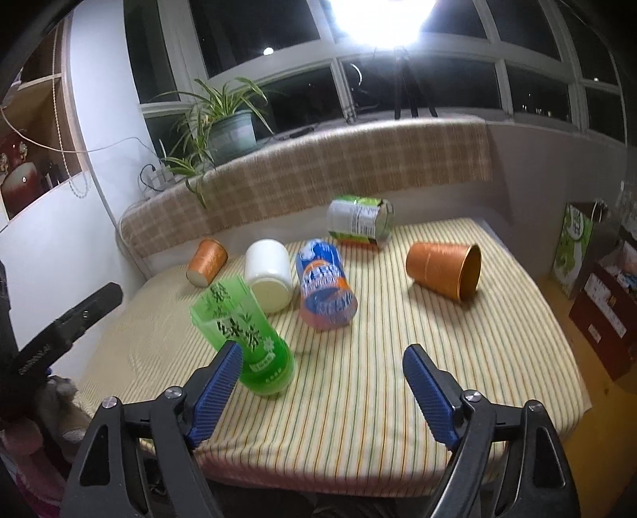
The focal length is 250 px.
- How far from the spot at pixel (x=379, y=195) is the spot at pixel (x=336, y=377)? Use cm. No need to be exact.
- 35 centimeters
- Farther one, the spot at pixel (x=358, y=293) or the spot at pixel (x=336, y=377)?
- I think the spot at pixel (x=358, y=293).
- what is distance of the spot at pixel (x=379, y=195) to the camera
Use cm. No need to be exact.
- 45 centimeters from the camera.
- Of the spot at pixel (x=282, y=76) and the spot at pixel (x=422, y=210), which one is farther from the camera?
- Probably the spot at pixel (x=282, y=76).
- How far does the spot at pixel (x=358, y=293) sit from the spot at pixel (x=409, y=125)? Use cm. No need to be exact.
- Looks like 32 centimeters.
